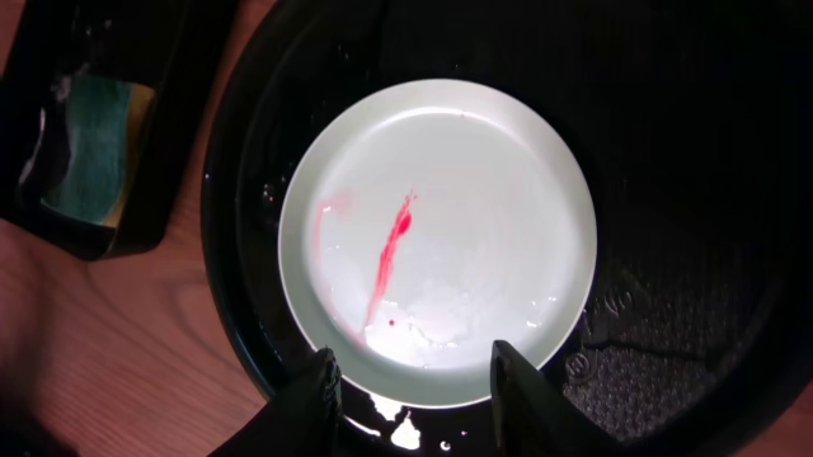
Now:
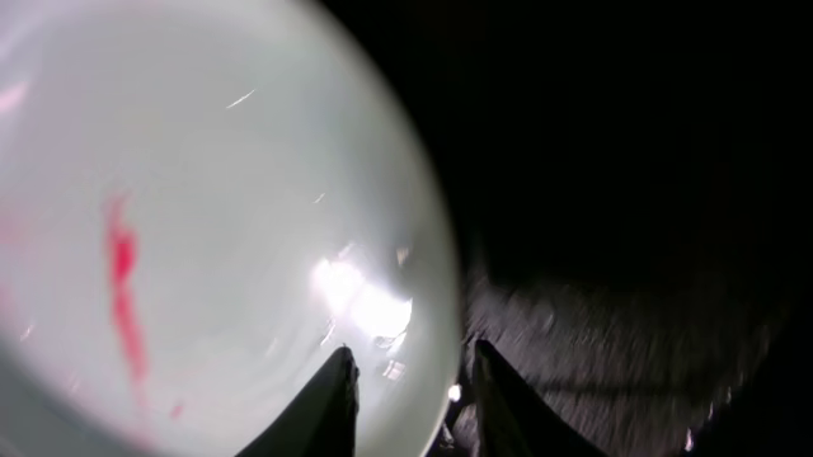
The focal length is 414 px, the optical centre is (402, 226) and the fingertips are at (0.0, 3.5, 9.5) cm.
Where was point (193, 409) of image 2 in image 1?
[400, 324]
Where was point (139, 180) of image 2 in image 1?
[427, 192]
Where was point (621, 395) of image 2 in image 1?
[667, 357]
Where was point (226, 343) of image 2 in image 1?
[439, 286]
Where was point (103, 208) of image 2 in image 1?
[403, 200]
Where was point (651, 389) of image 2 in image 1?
[684, 356]
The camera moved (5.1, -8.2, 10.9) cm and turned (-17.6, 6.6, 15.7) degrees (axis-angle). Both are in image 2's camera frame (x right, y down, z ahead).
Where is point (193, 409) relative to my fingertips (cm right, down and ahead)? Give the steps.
Match in image 1: (400, 324)
Lens distortion: small
Corrected for the turn = (400, 324) rotated by (17.6, -6.6, -15.7) degrees = (362, 200)
Shift in y = 200 - 409 = -209 px
Pixels from centre = 200 - 226 = -26 px
Depth = (focal length * move down - pixels from centre * move ahead) / shift = (414 * (-8.2) - (-26) * 10.9) / (-209) = (-3394.8 - (-283.4)) / (-209) = -3111.4 / (-209) = 14.9 cm
Right of the camera = (x - centre x) * depth / focal length = (193 - 402) * 14.9 / 414 = -7.5 cm
Down from the camera = (y - centre y) * depth / focal length = (409 - 226) * 14.9 / 414 = 6.6 cm
Offset = (right, down, depth) - fingertips = (-7.5, 6.6, 14.9) - (0.0, 3.5, 9.5) = (-7.5, 3.1, 5.4) cm
If I closed now, would that point be between the fingertips? no
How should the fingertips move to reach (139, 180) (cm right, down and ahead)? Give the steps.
Match in image 1: (427, 192)
Lens distortion: small
Corrected for the turn = (427, 192) rotated by (17.6, -6.6, -15.7) degrees = (350, 58)
Shift in x = 350 - 139 = 211 px
Pixels from centre = 350 - 402 = -52 px
Depth = (focal length * move right - pixels from centre * move ahead) / shift = (414 * 5.1 - (-52) * 10.9) / 211 = (2111.4 - (-566.8)) / 211 = 2678.2 / 211 = 12.7 cm
Right of the camera = (x - centre x) * depth / focal length = (139 - 402) * 12.7 / 414 = -8.1 cm
Down from the camera = (y - centre y) * depth / focal length = (180 - 226) * 12.7 / 414 = -1.4 cm
Offset = (right, down, depth) - fingertips = (-8.1, -1.4, 12.7) - (0.0, 3.5, 9.5) = (-8.1, -4.9, 3.2) cm
If I closed now, would that point be between the fingertips? no
